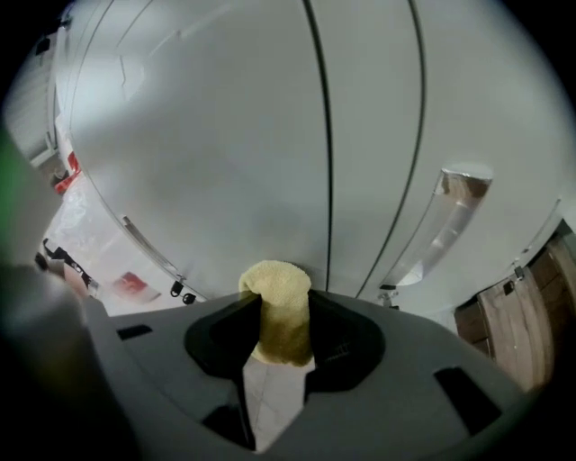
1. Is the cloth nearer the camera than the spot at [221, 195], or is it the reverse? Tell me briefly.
Going with the spot at [221, 195].
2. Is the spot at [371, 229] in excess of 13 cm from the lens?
no
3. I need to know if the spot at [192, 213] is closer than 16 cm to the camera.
yes
